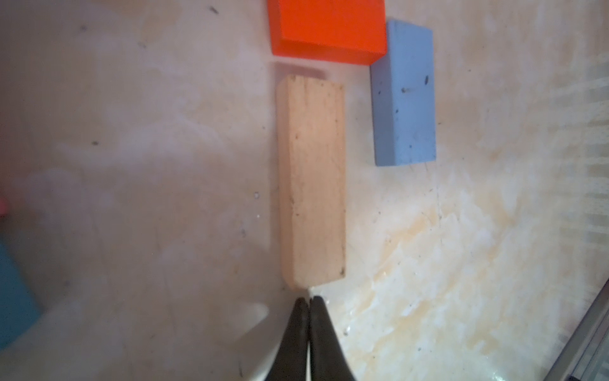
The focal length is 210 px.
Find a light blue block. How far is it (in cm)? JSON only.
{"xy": [403, 95], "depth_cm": 9.8}
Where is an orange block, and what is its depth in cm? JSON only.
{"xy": [328, 29], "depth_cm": 8.2}
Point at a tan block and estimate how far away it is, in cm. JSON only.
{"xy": [311, 181], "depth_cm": 8.2}
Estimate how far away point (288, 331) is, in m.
0.073
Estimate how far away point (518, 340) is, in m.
0.198
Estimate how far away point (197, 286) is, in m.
0.079
